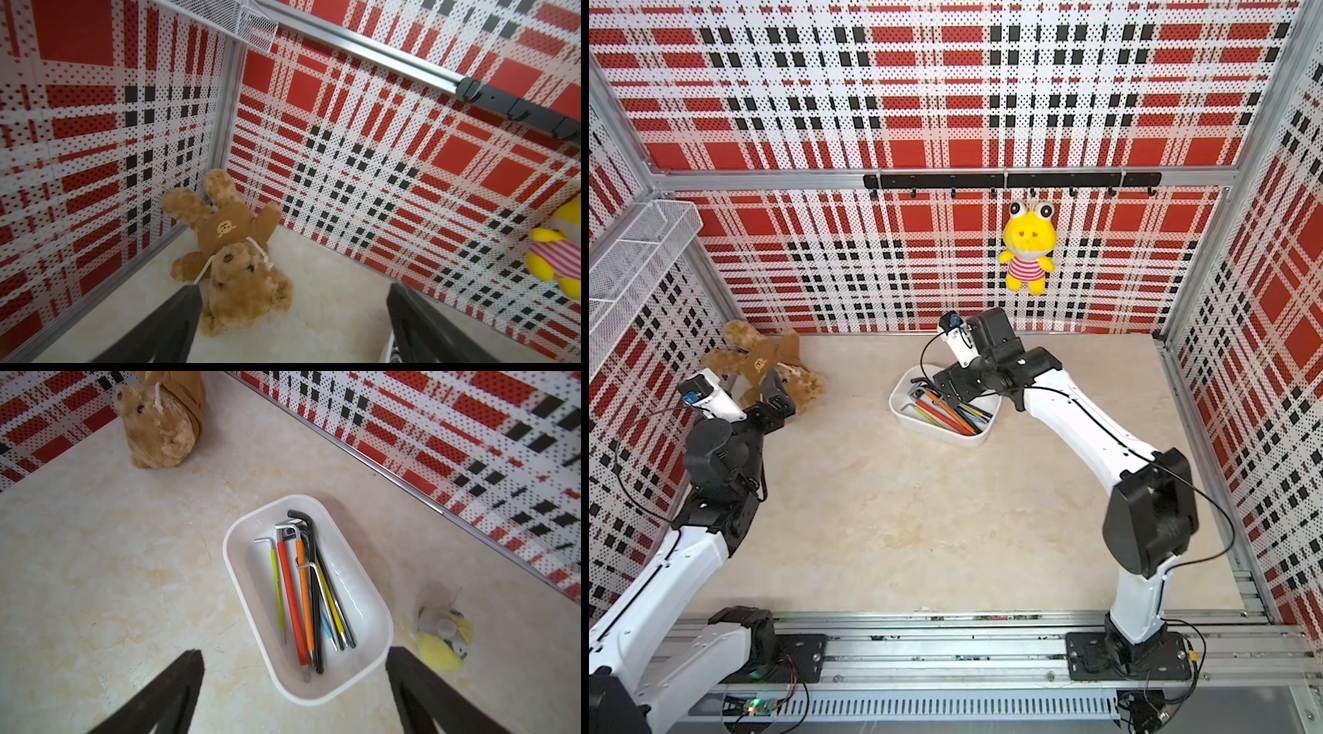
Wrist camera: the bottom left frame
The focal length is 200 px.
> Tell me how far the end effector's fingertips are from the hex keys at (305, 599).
22.3 centimetres.
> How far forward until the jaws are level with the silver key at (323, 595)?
19.6 centimetres.
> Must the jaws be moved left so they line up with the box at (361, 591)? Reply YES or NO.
NO.
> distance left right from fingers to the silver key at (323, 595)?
5.0 centimetres right.
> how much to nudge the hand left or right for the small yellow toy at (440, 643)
19.8 centimetres right.
